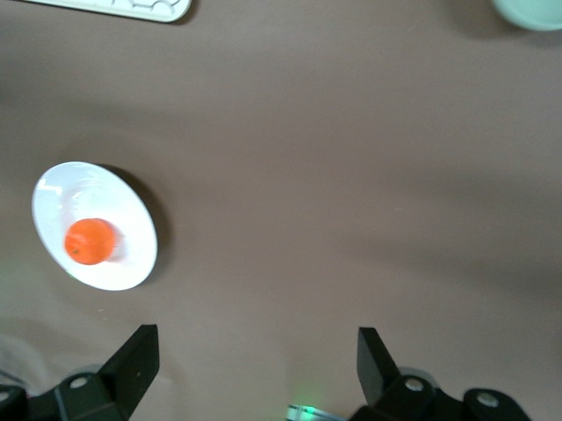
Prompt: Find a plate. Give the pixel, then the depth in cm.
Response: x=78, y=188, 54.1 cm

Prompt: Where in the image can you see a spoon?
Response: I can't tell, because I don't see any spoon.

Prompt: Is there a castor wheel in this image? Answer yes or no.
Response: no

